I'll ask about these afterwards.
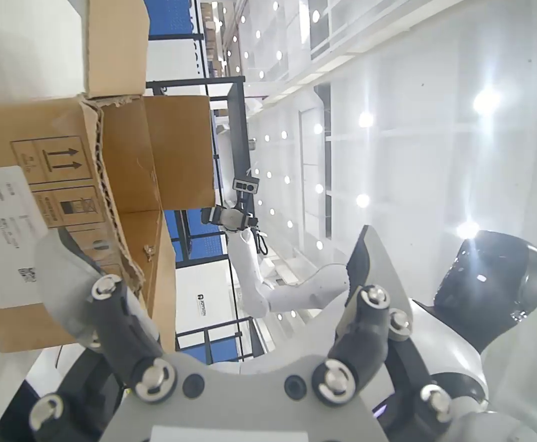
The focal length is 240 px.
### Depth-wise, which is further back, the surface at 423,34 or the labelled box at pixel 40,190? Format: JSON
{"value": "surface at 423,34"}

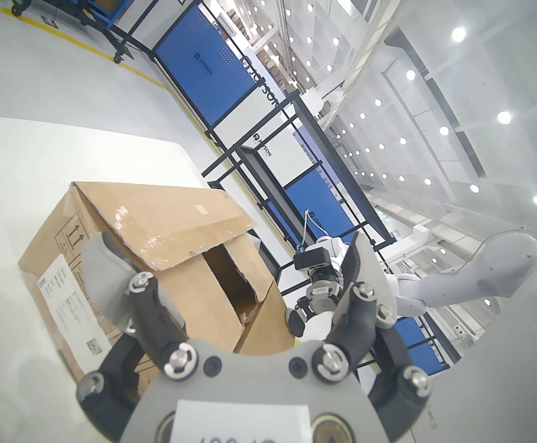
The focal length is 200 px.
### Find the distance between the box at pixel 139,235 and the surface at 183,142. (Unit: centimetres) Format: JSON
{"value_cm": 243.3}

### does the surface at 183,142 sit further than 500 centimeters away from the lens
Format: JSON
{"value": false}

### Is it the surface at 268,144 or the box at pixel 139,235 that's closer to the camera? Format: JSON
{"value": "box at pixel 139,235"}

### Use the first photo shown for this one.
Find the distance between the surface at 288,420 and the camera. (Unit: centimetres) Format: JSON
{"value_cm": 5.3}

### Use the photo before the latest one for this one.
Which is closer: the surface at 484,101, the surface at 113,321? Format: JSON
{"value": "surface at 113,321"}

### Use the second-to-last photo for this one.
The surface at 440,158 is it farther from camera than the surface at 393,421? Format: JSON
{"value": true}

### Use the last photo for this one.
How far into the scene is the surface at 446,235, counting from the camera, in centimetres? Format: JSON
{"value_cm": 487.4}

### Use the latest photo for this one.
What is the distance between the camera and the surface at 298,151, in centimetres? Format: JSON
{"value_cm": 282.4}

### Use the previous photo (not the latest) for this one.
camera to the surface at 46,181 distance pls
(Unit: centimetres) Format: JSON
{"value_cm": 15.6}

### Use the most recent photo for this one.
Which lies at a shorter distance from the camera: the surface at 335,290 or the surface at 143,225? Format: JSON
{"value": "surface at 143,225"}

